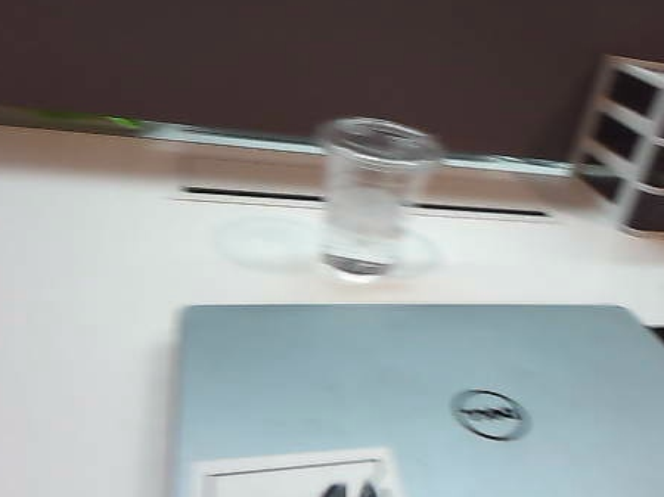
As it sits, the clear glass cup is 10.7 cm tall.
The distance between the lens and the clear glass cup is 46.1 cm.
